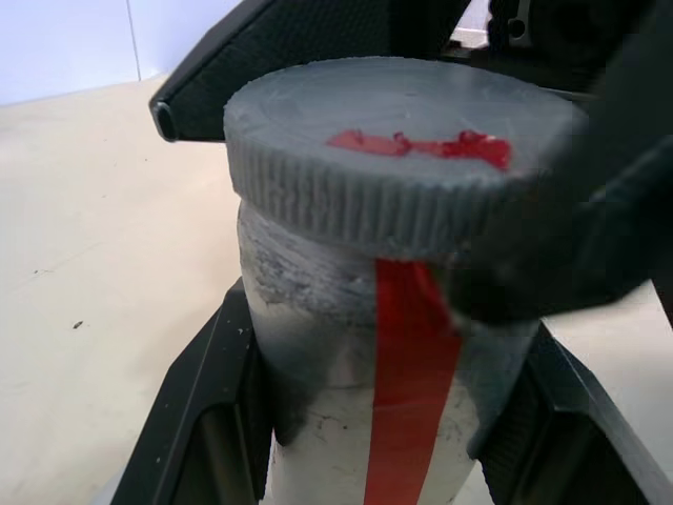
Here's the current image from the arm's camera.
### Measure the point at <531, 481> to the jar at <347, 422>, straight line. Round it.
~3 cm

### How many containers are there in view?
There is one container.

### Estimate the distance from the camera to the point at <531, 481>. Round it.
~6 cm

### Distance from the point at <208, 327> to the point at <243, 57>? Round it.
~4 cm

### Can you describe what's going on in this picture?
Black gripper fingers surround a scuffed, pale cylindrical container with a grey ribbed lid. A red stripe runs down its side, and there are torn red bits on top of the lid. Behind it is a pale, cream-coloured surface with a few dark specks, meeting a whitish wall.

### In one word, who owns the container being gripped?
Unknown

### Give me the depth of the jar at <347, 422>. Round it.
~6 cm

